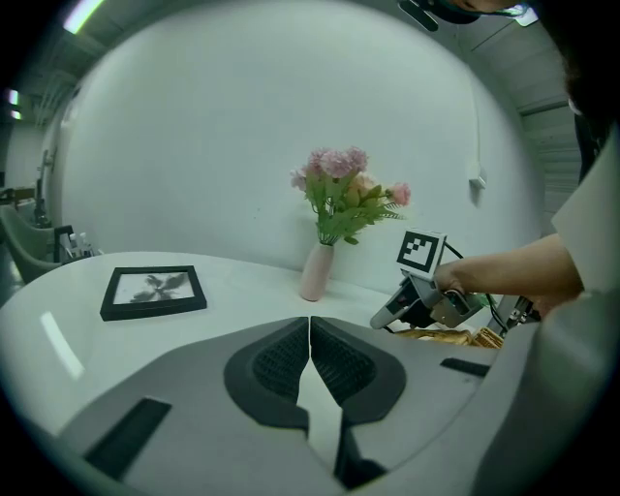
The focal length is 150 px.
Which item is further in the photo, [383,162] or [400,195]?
[383,162]

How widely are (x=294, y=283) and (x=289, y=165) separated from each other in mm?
334

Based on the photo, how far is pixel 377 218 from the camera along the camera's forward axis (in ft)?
0.920

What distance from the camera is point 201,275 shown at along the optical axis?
0.877 feet

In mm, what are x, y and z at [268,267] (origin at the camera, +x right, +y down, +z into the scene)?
(-123, 62, 418)

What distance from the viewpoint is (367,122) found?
36.6 cm

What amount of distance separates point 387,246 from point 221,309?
0.490 metres

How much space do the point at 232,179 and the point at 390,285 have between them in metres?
0.639

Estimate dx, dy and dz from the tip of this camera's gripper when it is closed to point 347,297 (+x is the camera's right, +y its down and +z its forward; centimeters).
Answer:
(9.2, 8.8, 27.5)

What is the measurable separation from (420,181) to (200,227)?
30.06 inches

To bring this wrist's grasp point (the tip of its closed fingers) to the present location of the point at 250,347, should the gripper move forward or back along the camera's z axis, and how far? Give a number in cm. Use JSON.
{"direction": "back", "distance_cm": 4.7}

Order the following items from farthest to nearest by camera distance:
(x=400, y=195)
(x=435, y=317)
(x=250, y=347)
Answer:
(x=400, y=195)
(x=435, y=317)
(x=250, y=347)

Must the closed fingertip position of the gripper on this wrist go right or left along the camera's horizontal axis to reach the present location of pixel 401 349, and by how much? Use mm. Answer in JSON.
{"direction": "right", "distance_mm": 38}

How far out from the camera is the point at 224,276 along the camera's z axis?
0.978 ft

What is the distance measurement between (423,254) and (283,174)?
39.0 cm

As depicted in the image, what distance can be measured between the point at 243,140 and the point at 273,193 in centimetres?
19.2

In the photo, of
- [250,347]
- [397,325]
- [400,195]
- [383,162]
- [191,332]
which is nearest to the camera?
[250,347]

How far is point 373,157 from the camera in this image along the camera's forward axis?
0.394 metres

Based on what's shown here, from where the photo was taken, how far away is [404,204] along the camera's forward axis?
23.8 cm

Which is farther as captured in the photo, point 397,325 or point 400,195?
point 397,325

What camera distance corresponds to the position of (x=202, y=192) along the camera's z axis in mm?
385

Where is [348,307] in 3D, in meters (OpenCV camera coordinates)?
(0.092, 0.151, 0.341)

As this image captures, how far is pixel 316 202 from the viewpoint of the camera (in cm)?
27.7

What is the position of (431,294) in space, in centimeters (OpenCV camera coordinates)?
(16.5, 6.5, 16.2)

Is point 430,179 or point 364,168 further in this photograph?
point 430,179

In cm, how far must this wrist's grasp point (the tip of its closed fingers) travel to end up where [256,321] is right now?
15.8

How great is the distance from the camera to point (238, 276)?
1.048 feet
